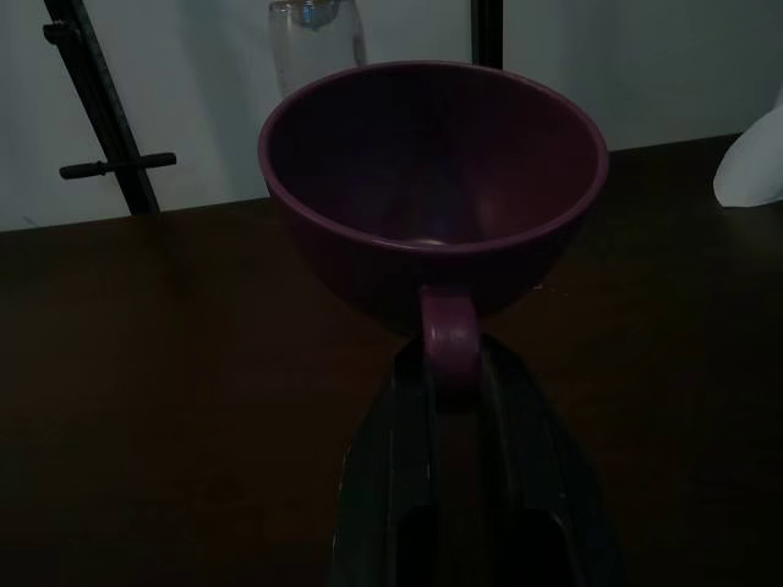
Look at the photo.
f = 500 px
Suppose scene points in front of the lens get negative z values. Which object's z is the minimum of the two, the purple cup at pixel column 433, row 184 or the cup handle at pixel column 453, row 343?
the purple cup
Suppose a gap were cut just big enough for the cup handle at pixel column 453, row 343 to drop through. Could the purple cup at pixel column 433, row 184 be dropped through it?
no
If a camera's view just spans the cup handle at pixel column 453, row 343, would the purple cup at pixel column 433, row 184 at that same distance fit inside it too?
no
